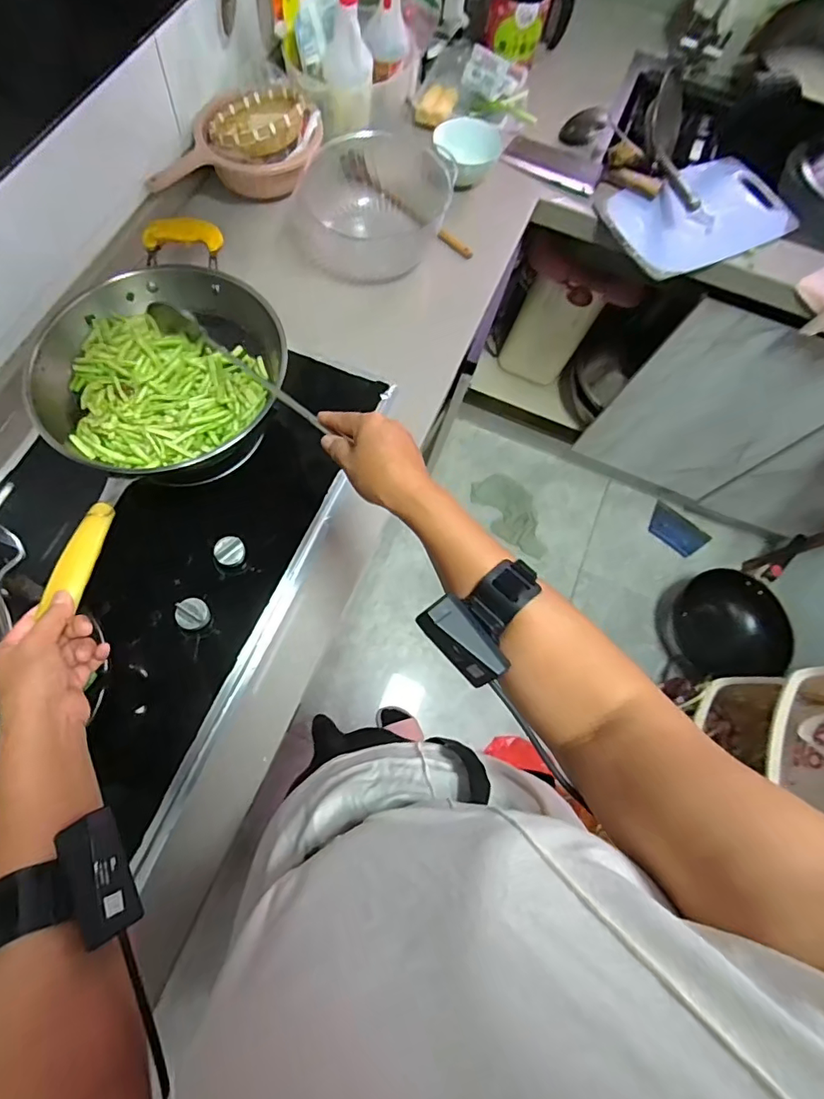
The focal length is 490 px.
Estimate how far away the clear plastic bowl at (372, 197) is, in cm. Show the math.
Edges: (292, 206), (449, 206)
Physical size: about 26.9 cm
Size in pixels = 449 - 292 = 157 px
Distance from the camera = focal length * physical size / size in pixels = 490 * 26.9 / 157 = 84.0 cm
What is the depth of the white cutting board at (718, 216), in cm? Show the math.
Edges: (621, 246), (773, 191)
Physical size: about 29.8 cm
Size in pixels = sqrt((773 - 621)^2 + (246 - 191)^2) = 162 px
Distance from the camera = focal length * physical size / size in pixels = 490 * 29.8 / 162 = 90.1 cm
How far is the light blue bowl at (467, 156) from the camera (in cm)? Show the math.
Edges: (449, 119), (479, 183)
Physical size: about 12.8 cm
Size in pixels = sqrt((479 - 449)^2 + (183 - 119)^2) = 71 px
Distance from the camera = focal length * physical size / size in pixels = 490 * 12.8 / 71 = 88.3 cm
